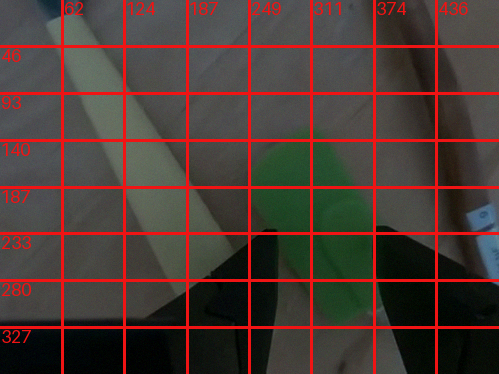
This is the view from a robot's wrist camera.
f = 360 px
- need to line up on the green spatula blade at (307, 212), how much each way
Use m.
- Move the gripper 0.004 metres left and 0.005 metres up.
